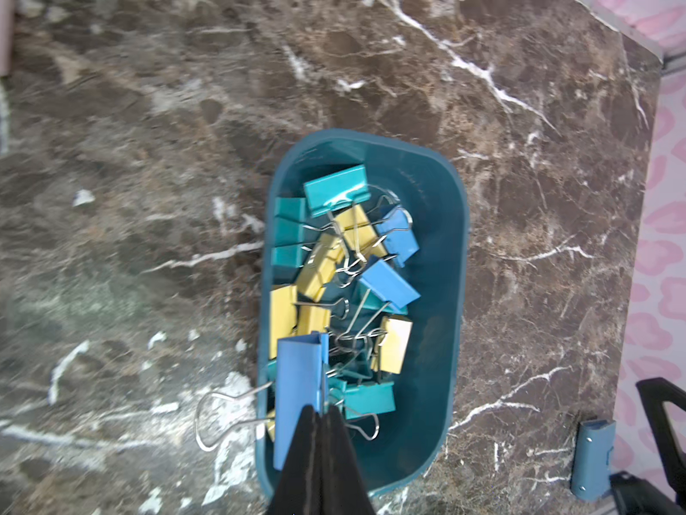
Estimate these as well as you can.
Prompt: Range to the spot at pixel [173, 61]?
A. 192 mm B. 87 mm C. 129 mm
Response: A

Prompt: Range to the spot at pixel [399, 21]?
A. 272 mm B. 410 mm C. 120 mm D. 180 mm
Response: A

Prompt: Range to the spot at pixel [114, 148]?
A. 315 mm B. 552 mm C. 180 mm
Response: C

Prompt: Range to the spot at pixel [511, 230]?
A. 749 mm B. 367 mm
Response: B

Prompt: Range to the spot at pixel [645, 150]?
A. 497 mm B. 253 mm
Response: A

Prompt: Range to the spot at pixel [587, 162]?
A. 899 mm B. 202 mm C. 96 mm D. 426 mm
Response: D

